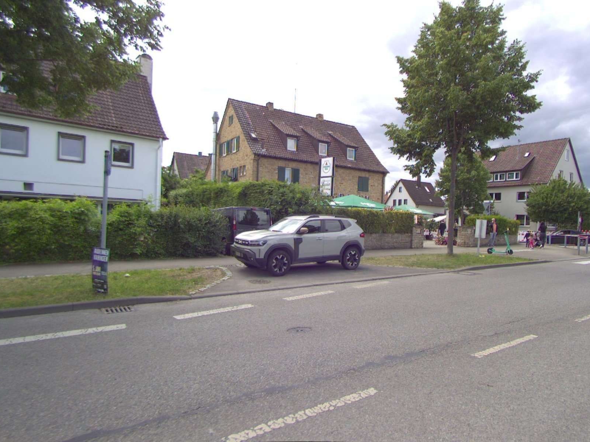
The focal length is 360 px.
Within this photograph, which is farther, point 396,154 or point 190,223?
point 396,154

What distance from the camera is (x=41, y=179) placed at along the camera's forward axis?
63.1ft

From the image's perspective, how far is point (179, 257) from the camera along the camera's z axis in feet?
40.3

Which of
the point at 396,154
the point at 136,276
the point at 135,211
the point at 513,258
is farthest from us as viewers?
the point at 396,154

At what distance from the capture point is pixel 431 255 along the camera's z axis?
48.4ft

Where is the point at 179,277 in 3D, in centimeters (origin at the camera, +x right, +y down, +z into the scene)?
(-287, 135, 914)

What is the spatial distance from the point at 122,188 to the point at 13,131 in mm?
5564

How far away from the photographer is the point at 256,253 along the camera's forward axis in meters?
9.73

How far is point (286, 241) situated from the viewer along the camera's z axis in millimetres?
10081

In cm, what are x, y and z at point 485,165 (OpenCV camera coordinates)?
(2790, -783, 5223)

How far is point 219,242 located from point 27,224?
5883 millimetres

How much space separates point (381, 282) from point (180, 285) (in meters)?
4.78

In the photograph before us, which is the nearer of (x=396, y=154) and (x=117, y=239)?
(x=117, y=239)

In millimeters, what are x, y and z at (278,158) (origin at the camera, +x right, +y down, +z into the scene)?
(-1436, -5165, 31124)

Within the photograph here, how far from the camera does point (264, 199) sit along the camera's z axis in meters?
16.6

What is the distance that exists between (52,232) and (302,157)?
23.2 metres

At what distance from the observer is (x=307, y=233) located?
10.5 meters

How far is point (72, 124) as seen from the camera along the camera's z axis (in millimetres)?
20027

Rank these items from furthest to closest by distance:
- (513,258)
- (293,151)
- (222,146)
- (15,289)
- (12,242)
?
(222,146)
(293,151)
(513,258)
(12,242)
(15,289)

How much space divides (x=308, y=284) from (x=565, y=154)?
5406cm

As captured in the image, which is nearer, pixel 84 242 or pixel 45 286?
pixel 45 286

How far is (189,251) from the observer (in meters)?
13.2

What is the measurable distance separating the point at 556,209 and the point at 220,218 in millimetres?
41707
